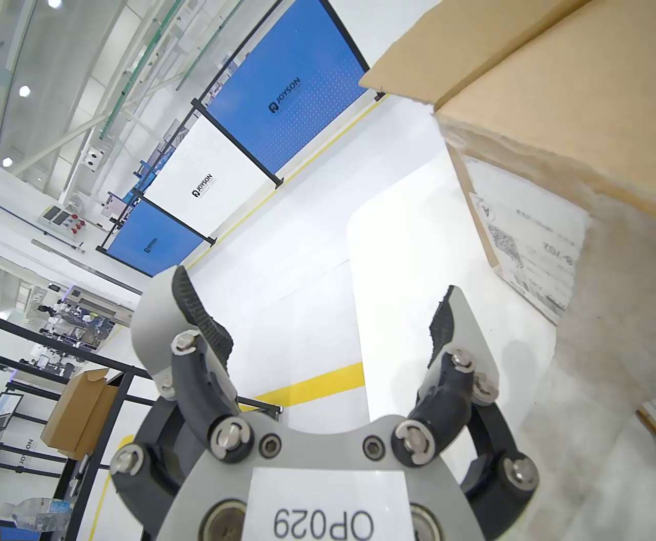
Prompt: Report the depth value at point column 158, row 135.
Response: 8.1 m

Prompt: I'd like to know which is nearer the camera: point column 293, row 312 or point column 234, row 257.
Response: point column 293, row 312

Prompt: depth of point column 280, row 271
Response: 1.9 m

Prompt: What is the distance between the camera and point column 103, row 163?
Response: 7.3 m

Prompt: From the camera, how far is point column 88, row 286?
Response: 3.5 m

Prompt: Estimate the camera's range to point column 242, row 240.
Response: 2.8 m

Prompt: Tell me the distance between point column 280, row 271 and point column 158, row 135.
Response: 9.5 m

